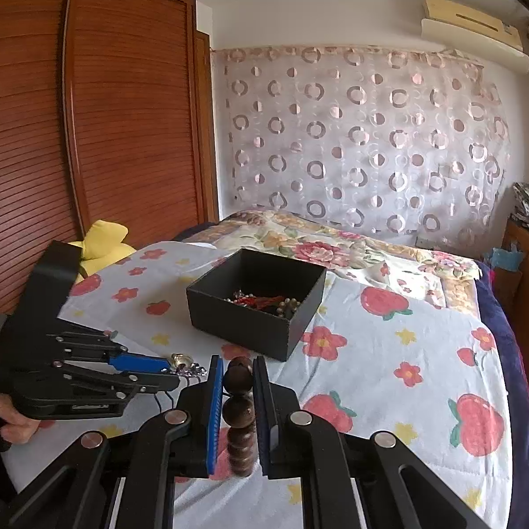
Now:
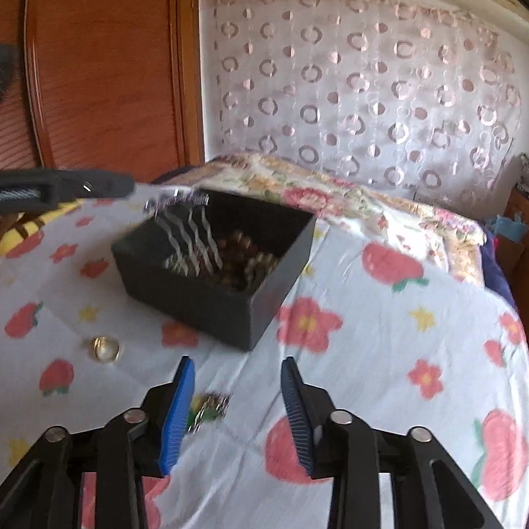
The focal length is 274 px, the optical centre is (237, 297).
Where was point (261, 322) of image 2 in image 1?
[293, 341]
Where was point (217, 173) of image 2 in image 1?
[234, 230]
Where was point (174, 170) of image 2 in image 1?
[194, 227]
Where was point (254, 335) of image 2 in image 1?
[289, 350]
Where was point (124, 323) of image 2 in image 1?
[193, 345]
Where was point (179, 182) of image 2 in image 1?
[200, 239]
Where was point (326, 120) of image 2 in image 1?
[331, 175]
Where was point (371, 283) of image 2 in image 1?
[367, 315]
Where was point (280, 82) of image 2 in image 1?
[287, 139]
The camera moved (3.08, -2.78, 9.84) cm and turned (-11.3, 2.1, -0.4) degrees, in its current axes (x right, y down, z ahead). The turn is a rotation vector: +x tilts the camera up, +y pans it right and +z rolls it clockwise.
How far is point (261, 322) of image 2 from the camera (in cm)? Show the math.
Same point in image 1: (293, 341)
Lens distortion: small
Corrected for the turn = (293, 341) rotated by (11.3, -2.1, 0.4) degrees = (282, 287)
Disparity in y = 287 − 322 = -35 px
Pixels from centre = 287 − 297 = -10 px
Depth = (focal length × move down − pixels from centre × move ahead) / disparity = (274 × (-2.78) − (-10) × 9.84) / (-35) = (-761.72 − (-98.4)) / (-35) = -663.32 / (-35) = 19.0 cm
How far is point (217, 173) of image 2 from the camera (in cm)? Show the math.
Same point in image 1: (234, 230)
Lens distortion: too large to triangulate
Estimated depth ≈ 109.9 cm
